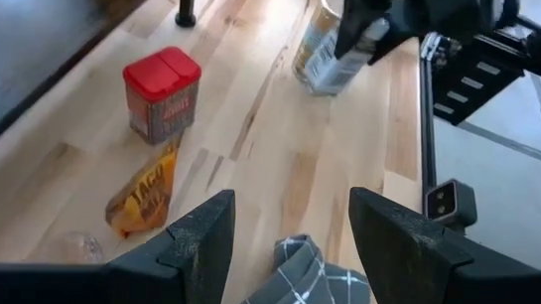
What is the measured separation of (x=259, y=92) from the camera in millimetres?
424

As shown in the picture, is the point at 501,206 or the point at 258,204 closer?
the point at 258,204

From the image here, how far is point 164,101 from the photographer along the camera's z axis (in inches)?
11.49

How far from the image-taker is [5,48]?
0.220 m

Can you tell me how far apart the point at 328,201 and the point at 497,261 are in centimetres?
30.7

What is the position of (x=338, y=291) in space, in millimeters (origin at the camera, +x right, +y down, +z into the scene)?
(62, 126, 294)

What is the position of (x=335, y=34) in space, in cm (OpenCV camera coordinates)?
(7.6, -13.9, 38.0)

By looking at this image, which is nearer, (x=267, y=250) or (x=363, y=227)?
(x=363, y=227)

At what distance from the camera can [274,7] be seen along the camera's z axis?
0.538m

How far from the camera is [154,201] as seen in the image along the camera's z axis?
0.261m

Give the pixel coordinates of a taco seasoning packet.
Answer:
(143, 199)

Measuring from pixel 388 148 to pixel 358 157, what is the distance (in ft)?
0.173

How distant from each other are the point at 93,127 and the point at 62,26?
0.372ft

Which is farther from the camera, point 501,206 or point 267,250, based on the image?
point 501,206

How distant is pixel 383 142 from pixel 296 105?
128 mm

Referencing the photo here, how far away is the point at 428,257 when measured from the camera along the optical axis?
64 millimetres

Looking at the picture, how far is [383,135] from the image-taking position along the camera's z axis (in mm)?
446

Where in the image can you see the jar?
[332, 50]

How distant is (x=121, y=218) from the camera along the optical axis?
8.93 inches
